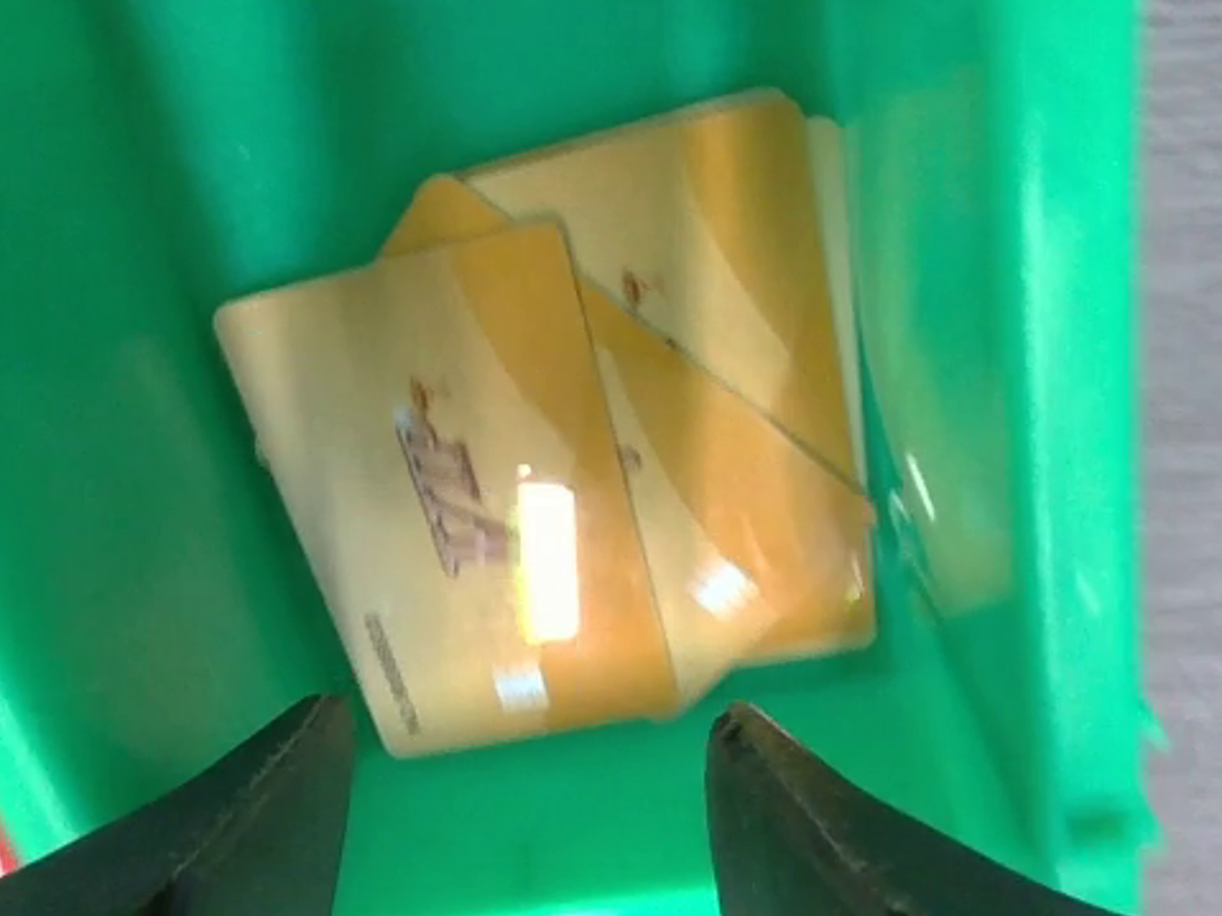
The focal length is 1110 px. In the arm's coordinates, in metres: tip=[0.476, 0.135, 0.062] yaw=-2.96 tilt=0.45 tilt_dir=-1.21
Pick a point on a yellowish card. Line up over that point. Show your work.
Yellowish card: at (417, 378)
Spot straight below the gripper: (543, 603)
Error right in the picture ≈ -0.018 m
Error up in the picture ≈ 0.038 m
Picture right, in the arm's axes = (cos(yaw), sin(yaw)) = (cos(-2.96), sin(-2.96)) = (-0.984, -0.181)
Picture up, in the arm's axes = (-sin(yaw), cos(yaw)) = (0.181, -0.984)
Move = error right * picture right + error up * picture up = -0.018 * (-0.984, -0.181) + 0.038 * (0.181, -0.984) = (0.025, -0.034) m
Goal = tip + move = (0.476, 0.135) + (0.025, -0.034) = (0.501, 0.101) m
Distance to move = sqrt(0.025^2 + (-0.034)^2) = 0.042 m
Lined up already (within 0.02 m)? 0.042 >= 0.02, so no
